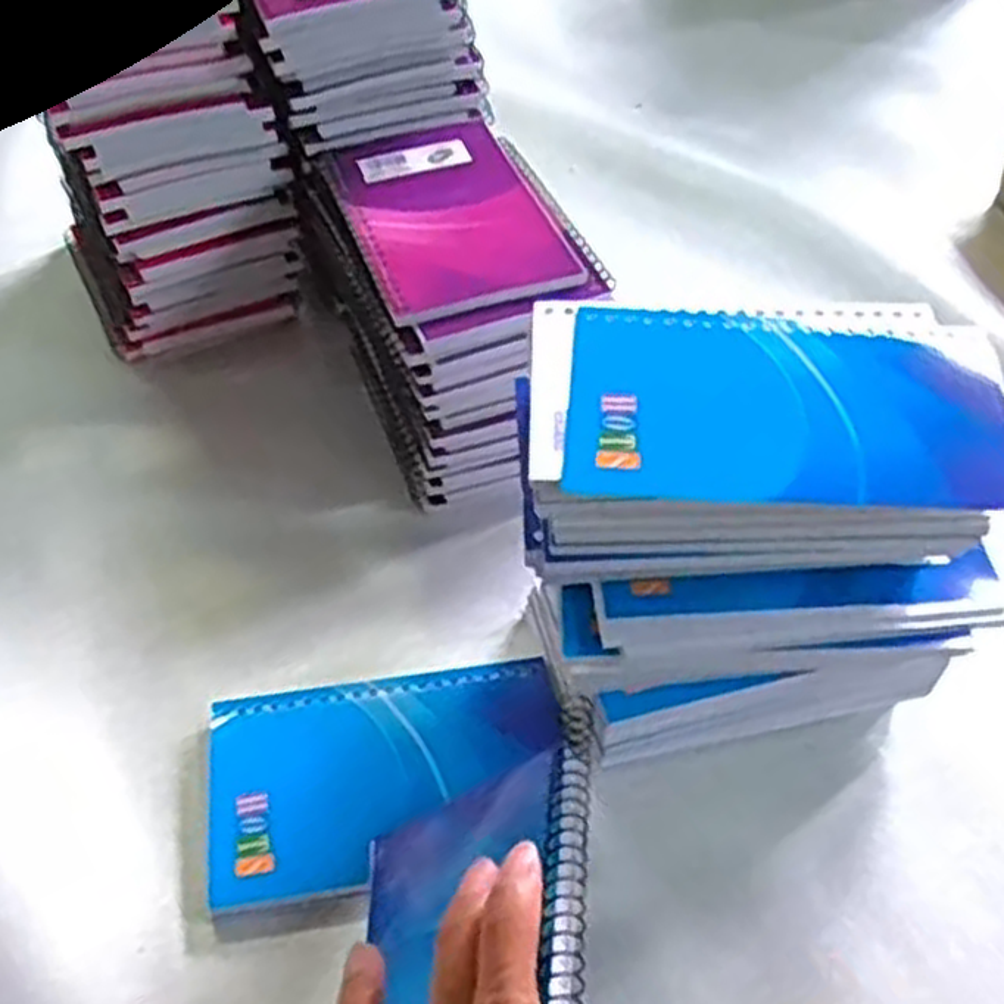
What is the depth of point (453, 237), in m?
0.455
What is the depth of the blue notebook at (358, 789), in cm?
39.0
